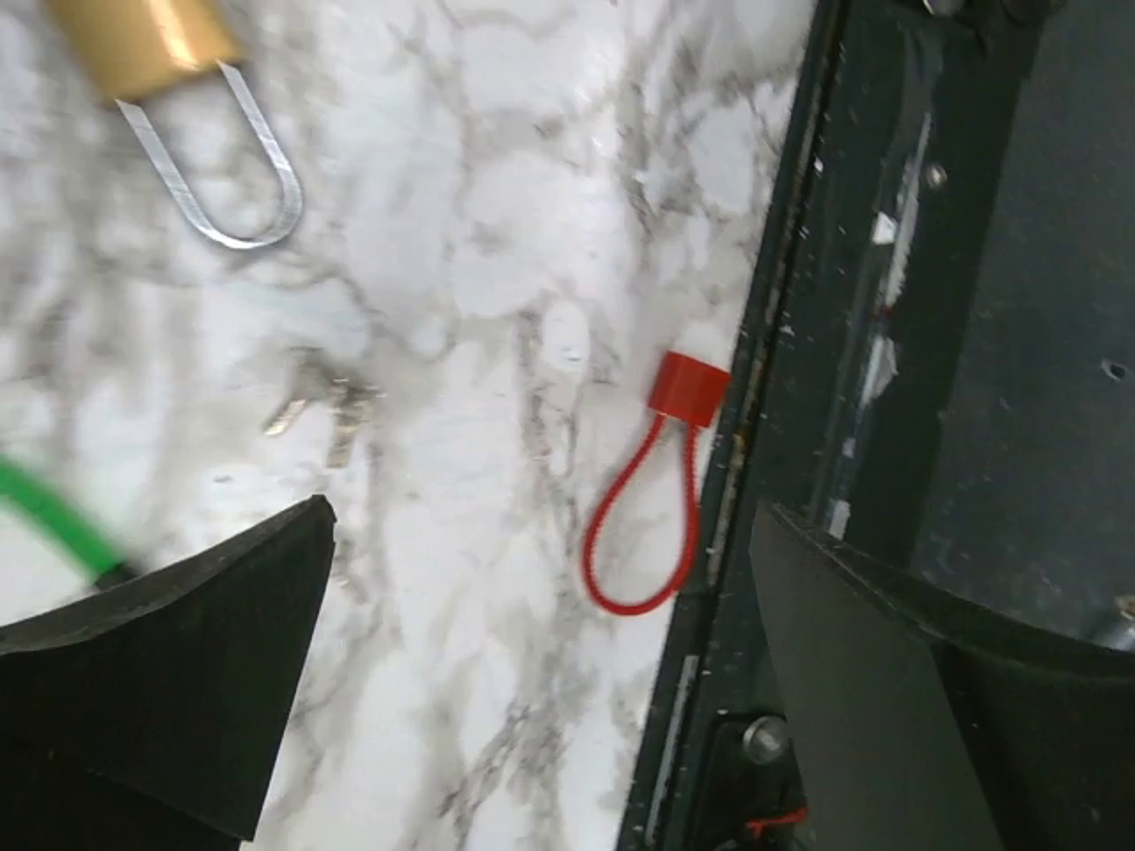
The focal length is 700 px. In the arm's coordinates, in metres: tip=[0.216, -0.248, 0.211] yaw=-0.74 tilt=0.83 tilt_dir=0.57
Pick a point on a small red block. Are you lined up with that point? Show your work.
Small red block: pixel (687, 394)
Spot straight below the gripper: (450, 443)
Offset right in the picture ≈ 0.114 m
Offset up in the picture ≈ 0.023 m
Picture right, in the arm's axes = (cos(yaw), sin(yaw)) = (cos(-0.74), sin(-0.74)) = (0.738, -0.674)
Picture up, in the arm's axes = (-sin(yaw), cos(yaw)) = (0.674, 0.738)
Move = offset right × picture right + offset up × picture up = 0.114 × (0.738, -0.674) + 0.023 × (0.674, 0.738) = (0.100, -0.060) m
New position = tip + move = (0.216, -0.248) + (0.100, -0.060) = (0.316, -0.308) m
Distance to move = √(0.100² + (-0.060)²) = 0.117 m
Lined up (within 0.02 m)? 0.117 ≥ 0.02, so no
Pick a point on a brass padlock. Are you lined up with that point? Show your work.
Brass padlock: pixel (139, 48)
Spot straight below the gripper: (450, 443)
Offset right in the picture ≈ -0.119 m
Offset up in the picture ≈ 0.157 m
Picture right, in the arm's axes = (cos(yaw), sin(yaw)) = (cos(-0.74), sin(-0.74)) = (0.738, -0.674)
Picture up, in the arm's axes = (-sin(yaw), cos(yaw)) = (0.674, 0.738)
Move = offset right × picture right + offset up × picture up = -0.119 × (0.738, -0.674) + 0.157 × (0.674, 0.738) = (0.018, 0.196) m
New position = tip + move = (0.216, -0.248) + (0.018, 0.196) = (0.234, -0.052) m
Distance to move = √(0.018² + 0.196²) = 0.197 m
Lined up (within 0.02 m)? 0.197 ≥ 0.02, so no
